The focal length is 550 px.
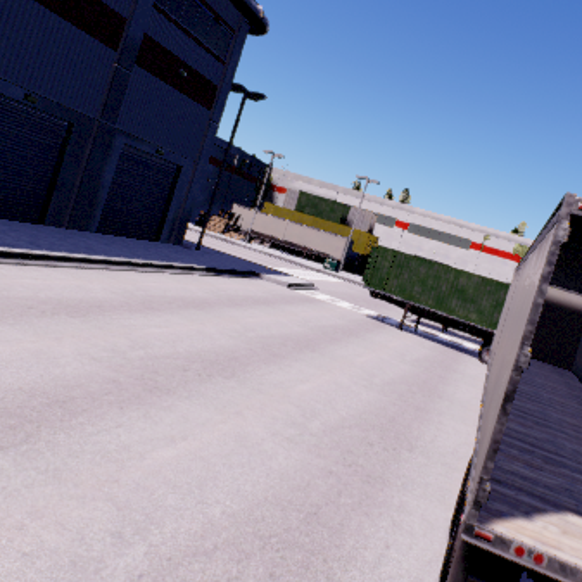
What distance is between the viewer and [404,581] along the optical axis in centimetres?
586

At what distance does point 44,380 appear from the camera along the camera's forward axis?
28.3 ft

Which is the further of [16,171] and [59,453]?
[16,171]

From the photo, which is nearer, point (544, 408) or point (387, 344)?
point (544, 408)

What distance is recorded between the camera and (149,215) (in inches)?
1210

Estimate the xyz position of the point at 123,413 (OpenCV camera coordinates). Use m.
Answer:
(-2.25, 1.66, 8.21)

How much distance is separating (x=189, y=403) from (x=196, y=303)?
29.7 ft

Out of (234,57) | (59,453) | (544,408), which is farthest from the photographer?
(234,57)

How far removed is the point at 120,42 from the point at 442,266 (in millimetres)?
17341

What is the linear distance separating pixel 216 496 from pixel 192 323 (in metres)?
8.70

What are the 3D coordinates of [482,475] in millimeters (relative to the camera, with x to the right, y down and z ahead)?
(1540, 1456, 4336)

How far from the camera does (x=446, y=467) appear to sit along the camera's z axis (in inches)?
374

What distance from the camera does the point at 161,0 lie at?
25694 millimetres

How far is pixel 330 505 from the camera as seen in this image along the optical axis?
709 centimetres

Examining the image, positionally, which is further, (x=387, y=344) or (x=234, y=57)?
(x=234, y=57)

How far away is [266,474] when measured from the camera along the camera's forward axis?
7.49m

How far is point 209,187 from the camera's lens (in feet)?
231

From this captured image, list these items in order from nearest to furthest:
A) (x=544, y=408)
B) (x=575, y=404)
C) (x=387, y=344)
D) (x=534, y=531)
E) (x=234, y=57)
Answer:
(x=534, y=531), (x=544, y=408), (x=575, y=404), (x=387, y=344), (x=234, y=57)

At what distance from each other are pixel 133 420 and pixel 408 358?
12810 mm

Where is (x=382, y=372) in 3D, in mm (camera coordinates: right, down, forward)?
(2690, 2271, 15725)

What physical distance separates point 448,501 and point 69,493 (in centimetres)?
506

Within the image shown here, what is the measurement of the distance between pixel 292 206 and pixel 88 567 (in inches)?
2760

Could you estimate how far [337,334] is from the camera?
20.0 m
